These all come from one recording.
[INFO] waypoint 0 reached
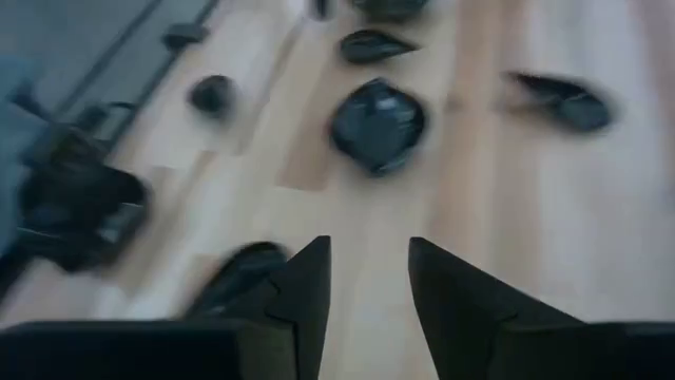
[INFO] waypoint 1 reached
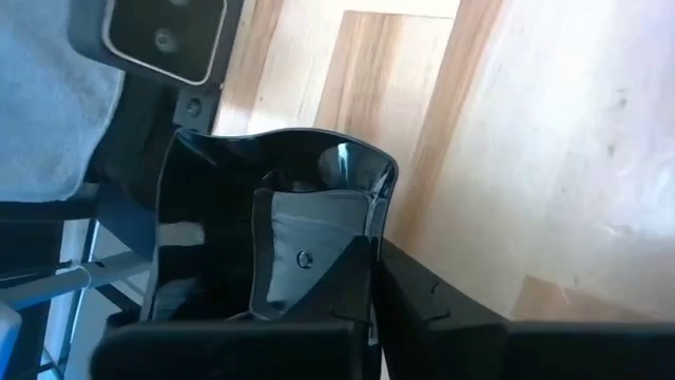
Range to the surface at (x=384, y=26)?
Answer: 12.7 centimeters
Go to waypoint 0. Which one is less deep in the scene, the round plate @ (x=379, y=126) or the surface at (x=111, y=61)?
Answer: the round plate @ (x=379, y=126)
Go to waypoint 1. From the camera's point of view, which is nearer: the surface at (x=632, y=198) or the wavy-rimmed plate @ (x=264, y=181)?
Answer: the surface at (x=632, y=198)
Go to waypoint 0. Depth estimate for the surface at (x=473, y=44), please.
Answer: 36.9 centimeters
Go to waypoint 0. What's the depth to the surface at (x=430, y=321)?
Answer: 8.7 centimeters
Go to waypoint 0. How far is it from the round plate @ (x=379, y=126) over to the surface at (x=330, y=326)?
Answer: 17.2 centimeters
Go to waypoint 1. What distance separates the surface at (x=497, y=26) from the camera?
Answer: 11.0 centimeters
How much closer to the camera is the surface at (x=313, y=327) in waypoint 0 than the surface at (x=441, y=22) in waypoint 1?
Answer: 4.3 centimeters
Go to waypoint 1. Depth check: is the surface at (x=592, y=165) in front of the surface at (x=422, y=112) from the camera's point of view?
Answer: yes
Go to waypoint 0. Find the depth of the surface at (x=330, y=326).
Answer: 23.9 centimeters
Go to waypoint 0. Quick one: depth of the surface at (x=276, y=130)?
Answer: 34.1 centimeters
